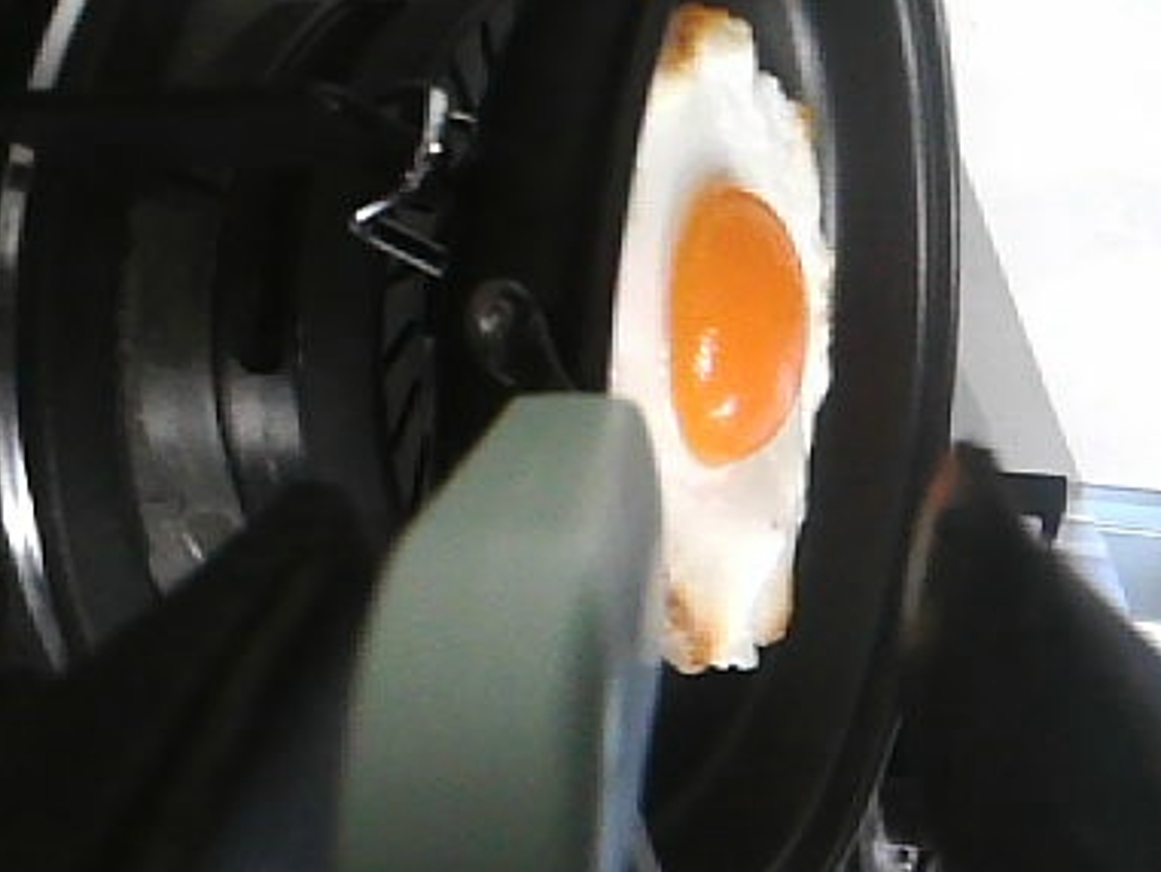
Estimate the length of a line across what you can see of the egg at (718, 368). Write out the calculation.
Actual span ≈ 9.7 cm
Edge pixels: (704, 670), (736, 15)
Span in the image = √((736 − 704)² + (670 − 15)²) = 656 px
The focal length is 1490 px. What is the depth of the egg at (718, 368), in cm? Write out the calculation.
Depth = focal length × actual span ÷ span in the image = 1490 × 9.7 ÷ 656 = 22.0 cm
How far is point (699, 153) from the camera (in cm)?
21.0
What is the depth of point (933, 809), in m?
0.105
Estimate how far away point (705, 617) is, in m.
0.221
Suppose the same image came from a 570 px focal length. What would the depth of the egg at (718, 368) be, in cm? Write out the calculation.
Depth = focal length × actual span ÷ span in the image = 570 × 9.7 ÷ 656 = 8.4 cm
